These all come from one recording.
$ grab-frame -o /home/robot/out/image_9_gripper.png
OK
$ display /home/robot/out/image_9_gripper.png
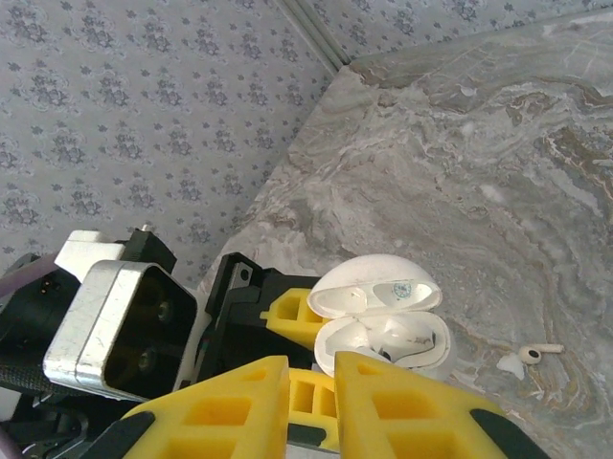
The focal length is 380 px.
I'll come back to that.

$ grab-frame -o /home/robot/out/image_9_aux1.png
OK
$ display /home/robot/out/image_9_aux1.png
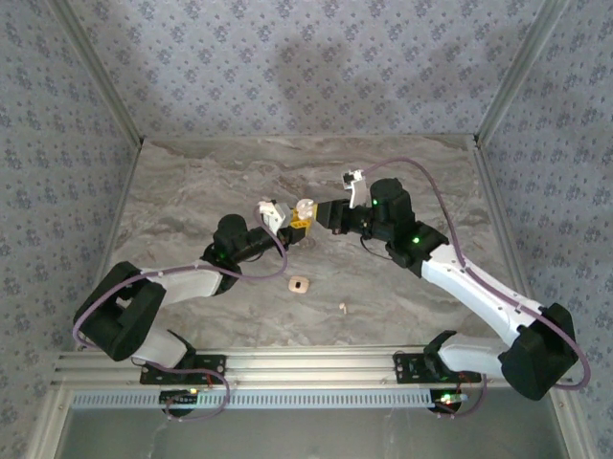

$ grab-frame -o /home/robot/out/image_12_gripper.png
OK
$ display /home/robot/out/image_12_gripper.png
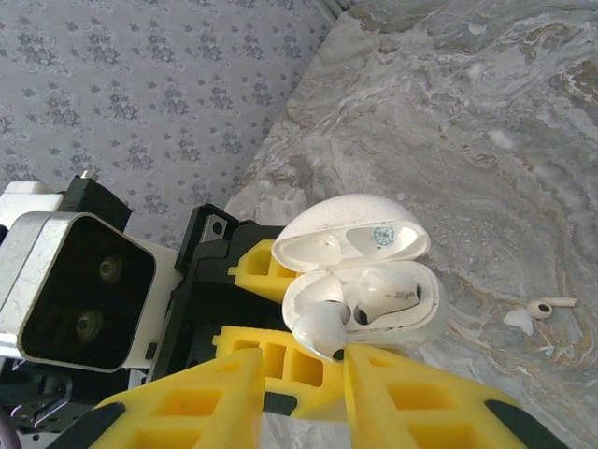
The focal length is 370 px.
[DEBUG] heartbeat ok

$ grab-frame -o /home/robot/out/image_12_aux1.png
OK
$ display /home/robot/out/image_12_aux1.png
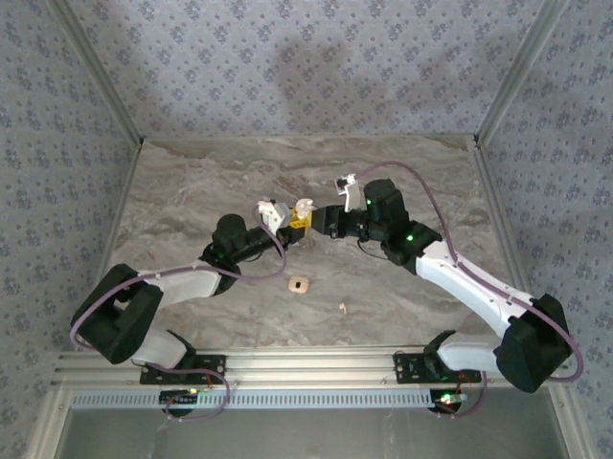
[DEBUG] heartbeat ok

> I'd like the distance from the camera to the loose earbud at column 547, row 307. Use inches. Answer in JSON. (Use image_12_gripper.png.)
{"result_in": 10.3}
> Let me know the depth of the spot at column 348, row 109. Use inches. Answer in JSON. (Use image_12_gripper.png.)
{"result_in": 21.9}
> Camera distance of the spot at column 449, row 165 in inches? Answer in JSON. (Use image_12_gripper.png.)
{"result_in": 15.3}
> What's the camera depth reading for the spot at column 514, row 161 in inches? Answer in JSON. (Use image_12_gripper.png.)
{"result_in": 13.4}
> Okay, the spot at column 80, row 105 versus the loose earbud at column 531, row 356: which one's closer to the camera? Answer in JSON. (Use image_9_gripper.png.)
{"result": "loose earbud at column 531, row 356"}
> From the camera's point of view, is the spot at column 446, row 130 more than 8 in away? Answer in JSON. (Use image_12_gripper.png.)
{"result": true}
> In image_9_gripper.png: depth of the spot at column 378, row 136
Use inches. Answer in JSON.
{"result_in": 22.6}
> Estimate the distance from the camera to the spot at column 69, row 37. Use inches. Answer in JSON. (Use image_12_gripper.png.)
{"result_in": 21.1}
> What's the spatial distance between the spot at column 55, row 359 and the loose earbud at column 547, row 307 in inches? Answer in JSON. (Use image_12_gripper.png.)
{"result_in": 11.6}
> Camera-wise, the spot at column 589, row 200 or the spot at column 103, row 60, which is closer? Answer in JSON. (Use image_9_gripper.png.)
{"result": "spot at column 589, row 200"}
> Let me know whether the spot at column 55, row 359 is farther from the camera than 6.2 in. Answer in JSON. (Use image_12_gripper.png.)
{"result": false}
